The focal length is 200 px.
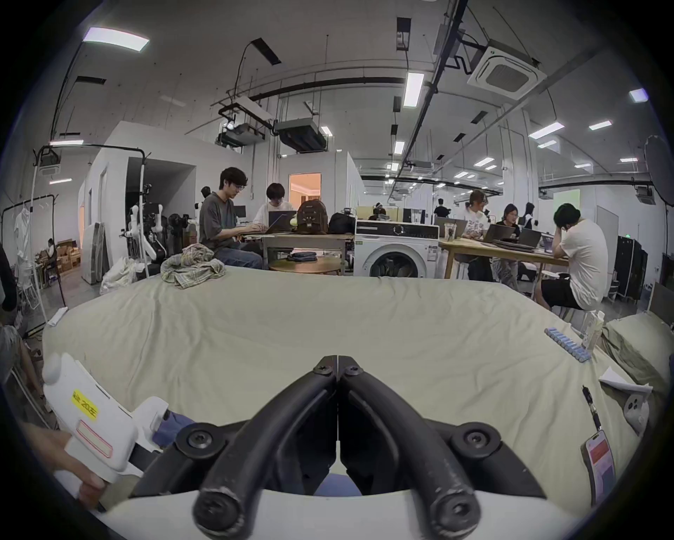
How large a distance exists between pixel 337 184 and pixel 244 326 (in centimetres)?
610.4

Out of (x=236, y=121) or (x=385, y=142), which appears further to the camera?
(x=385, y=142)

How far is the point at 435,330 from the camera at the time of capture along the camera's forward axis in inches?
18.68

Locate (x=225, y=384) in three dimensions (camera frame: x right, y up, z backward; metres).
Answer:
(-0.197, -0.202, -0.279)

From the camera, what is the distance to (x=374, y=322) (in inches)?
20.83

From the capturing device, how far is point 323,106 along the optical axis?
5.09 m

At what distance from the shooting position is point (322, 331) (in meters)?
0.48

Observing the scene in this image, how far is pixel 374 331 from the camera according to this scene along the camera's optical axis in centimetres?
48.2

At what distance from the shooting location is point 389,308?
0.61 m

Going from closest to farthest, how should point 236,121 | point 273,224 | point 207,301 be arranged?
point 207,301 → point 273,224 → point 236,121

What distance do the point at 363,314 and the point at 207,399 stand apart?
453mm

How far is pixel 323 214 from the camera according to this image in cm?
145.4

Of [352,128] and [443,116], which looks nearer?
[443,116]

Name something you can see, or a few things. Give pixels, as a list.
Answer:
- blue shirt [173,426]
- phone [599,464]

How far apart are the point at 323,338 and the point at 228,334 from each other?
0.23m

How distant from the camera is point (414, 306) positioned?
0.63 metres

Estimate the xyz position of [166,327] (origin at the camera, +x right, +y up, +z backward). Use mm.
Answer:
(-472, -159, -408)

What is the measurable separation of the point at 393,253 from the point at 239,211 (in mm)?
5178
